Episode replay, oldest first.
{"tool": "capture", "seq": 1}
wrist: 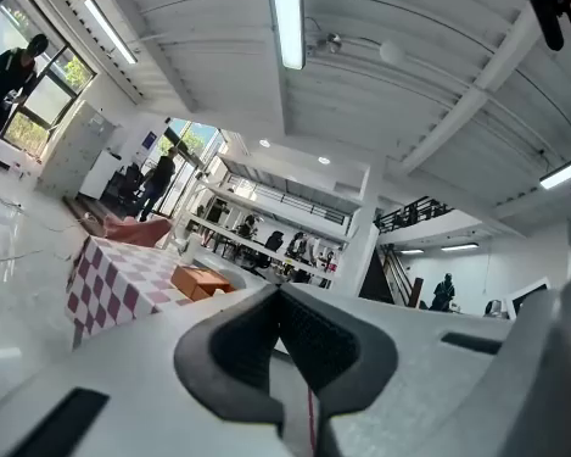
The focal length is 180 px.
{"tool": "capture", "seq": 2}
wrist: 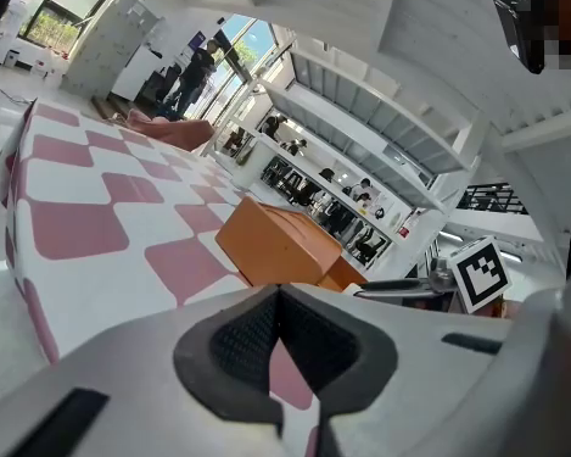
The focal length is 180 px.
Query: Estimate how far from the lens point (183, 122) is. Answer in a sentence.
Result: The distance from the camera to point (183, 122) is 3.8ft.
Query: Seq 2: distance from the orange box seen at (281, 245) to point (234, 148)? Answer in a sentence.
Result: The direct distance between the orange box seen at (281, 245) and point (234, 148) works out to 21.7ft.
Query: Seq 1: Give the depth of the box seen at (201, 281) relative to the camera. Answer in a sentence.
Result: The depth of the box seen at (201, 281) is 2.4ft.
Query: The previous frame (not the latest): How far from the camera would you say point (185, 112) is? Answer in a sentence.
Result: Seen from the camera, point (185, 112) lies at a depth of 9.4ft.
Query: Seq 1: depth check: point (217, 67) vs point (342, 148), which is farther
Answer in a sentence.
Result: Between point (217, 67) and point (342, 148), the object deeper in the scene is point (342, 148).
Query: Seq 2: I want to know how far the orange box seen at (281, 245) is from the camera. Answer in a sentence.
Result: By my estimate, the orange box seen at (281, 245) is 0.7ft from the camera.
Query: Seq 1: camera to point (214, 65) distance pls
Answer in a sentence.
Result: Measured from the camera, point (214, 65) is 5.8ft away.
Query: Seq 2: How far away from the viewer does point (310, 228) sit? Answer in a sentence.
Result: By my estimate, point (310, 228) is 1.4ft from the camera.
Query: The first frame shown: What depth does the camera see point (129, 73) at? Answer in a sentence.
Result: Measured from the camera, point (129, 73) is 7.2ft away.
